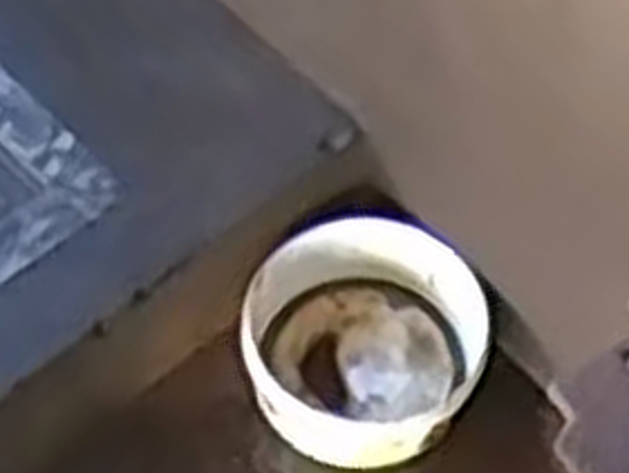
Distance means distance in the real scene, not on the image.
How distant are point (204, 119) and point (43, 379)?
0.879 ft

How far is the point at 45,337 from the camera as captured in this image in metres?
1.43

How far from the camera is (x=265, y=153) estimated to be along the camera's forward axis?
1501mm

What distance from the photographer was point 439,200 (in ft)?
4.82

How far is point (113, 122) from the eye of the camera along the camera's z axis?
1.54m

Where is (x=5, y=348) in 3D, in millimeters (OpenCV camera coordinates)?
(-245, 89, 1405)

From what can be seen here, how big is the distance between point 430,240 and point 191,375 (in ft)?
0.78

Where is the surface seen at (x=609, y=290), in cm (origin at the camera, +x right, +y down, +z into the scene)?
(22.9, 4.2, 133.4)

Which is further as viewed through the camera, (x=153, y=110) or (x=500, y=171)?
(x=153, y=110)

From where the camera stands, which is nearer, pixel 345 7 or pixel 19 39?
pixel 345 7

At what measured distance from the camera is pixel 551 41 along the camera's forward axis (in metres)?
1.22

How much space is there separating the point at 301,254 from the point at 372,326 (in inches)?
4.03

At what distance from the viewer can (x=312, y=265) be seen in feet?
4.98

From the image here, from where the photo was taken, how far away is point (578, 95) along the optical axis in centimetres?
122.4

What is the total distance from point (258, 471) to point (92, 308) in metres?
0.21

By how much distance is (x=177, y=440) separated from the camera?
1.50 metres

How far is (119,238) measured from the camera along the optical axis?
4.829 ft

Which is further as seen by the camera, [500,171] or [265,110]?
[265,110]

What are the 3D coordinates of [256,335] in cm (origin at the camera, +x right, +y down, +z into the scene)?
(-5.0, 8.5, 150.3)

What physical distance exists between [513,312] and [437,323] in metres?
0.08

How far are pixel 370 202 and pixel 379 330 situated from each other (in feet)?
0.39
